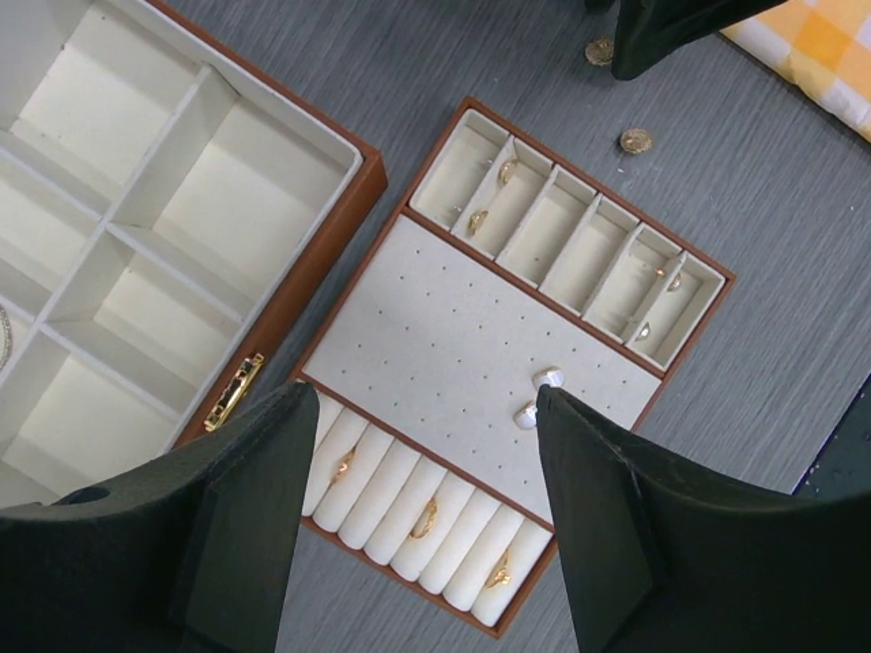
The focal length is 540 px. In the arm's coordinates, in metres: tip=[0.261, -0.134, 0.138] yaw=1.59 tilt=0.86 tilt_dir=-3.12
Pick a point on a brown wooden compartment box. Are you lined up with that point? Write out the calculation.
Brown wooden compartment box: pixel (470, 302)
Where the gripper would land, going straight down: (426, 364)
Offset right in the image ≈ 0.021 m
Offset up in the image ≈ 0.030 m
Image right, in the arm's axes = (cos(yaw), sin(yaw)) = (cos(1.59), sin(1.59)) = (-0.019, 1.000)
Image up, in the arm's axes = (-sin(yaw), cos(yaw)) = (-1.000, -0.019)
Move = offset right · image right + offset up · image up = 0.021 · (-0.019, 1.000) + 0.030 · (-1.000, -0.019) = (-0.030, 0.020) m
Target = tip + move = (0.261, -0.134) + (-0.030, 0.020) = (0.231, -0.114) m
Distance to move = √((-0.030)² + 0.020²) = 0.036 m
Lined up (within 0.02 m)? 0.036 ≥ 0.02, so no
